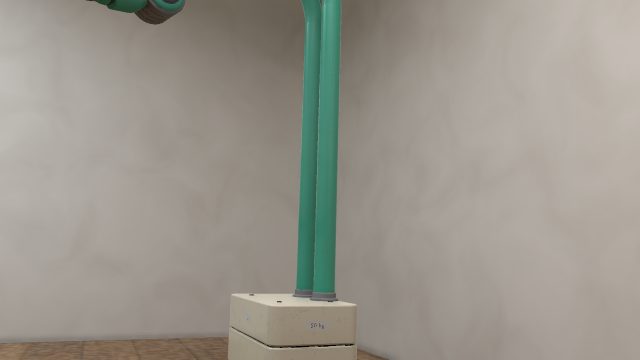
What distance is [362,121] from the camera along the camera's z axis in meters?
3.502

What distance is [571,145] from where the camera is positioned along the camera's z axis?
6.274ft

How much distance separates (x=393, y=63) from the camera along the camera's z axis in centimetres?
318.2

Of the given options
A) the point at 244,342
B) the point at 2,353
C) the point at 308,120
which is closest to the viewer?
the point at 244,342

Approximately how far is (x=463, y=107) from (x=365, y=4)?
1444 millimetres

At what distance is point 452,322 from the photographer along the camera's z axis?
2.452m

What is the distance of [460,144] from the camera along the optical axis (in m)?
2.512

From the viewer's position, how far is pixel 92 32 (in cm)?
354.8

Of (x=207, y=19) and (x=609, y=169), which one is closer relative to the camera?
(x=609, y=169)

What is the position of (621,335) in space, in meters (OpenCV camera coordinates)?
(0.956, 0.493, 1.669)

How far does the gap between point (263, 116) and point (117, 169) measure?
3.617 feet

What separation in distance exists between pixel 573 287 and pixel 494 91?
0.909 meters

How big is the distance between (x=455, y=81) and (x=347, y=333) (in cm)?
165.2

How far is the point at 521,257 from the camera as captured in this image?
2.090 meters

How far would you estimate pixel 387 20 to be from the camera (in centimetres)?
330.0

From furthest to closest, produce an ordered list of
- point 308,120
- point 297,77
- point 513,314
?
1. point 297,77
2. point 513,314
3. point 308,120

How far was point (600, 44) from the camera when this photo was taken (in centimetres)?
183.5

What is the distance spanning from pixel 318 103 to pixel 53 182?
7.817 feet

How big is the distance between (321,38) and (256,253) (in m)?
2.448

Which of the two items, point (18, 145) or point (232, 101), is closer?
point (18, 145)

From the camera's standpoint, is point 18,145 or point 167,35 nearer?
point 18,145

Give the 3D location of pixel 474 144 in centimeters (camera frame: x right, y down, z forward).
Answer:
(70.9, -16.3, 241.7)

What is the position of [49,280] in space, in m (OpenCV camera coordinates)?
(-1.672, 0.621, 3.254)
